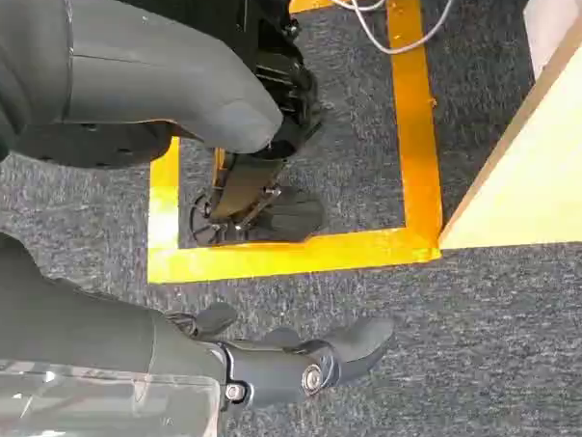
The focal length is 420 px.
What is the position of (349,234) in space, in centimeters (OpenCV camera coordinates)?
(8.7, 2.5, 62.9)

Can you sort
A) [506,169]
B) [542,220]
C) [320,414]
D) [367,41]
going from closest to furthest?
[506,169] < [542,220] < [320,414] < [367,41]

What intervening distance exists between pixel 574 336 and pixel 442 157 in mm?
302

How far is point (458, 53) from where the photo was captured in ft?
2.230

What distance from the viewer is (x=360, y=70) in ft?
2.289

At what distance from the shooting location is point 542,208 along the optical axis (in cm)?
42.1

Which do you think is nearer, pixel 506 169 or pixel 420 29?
pixel 506 169

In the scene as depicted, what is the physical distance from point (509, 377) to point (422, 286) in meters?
0.160

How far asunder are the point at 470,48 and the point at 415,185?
0.252 m

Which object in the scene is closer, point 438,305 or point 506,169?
point 506,169

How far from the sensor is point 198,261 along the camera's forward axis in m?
0.651

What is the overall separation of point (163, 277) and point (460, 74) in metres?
0.571

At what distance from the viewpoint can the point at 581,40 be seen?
173 mm

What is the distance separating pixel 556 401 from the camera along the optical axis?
54.5 cm

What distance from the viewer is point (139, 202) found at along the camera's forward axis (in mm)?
693

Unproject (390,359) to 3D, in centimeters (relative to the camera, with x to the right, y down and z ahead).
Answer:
(13.9, 19.7, 58.5)

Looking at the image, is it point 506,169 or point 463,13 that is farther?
point 463,13

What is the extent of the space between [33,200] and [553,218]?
78.9cm

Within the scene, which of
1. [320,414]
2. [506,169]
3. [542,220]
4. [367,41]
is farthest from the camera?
[367,41]

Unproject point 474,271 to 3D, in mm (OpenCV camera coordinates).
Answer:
(261, 76, 597)

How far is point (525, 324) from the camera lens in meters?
0.573

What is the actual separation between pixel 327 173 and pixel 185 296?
29.2 centimetres

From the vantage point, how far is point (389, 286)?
60.7 centimetres
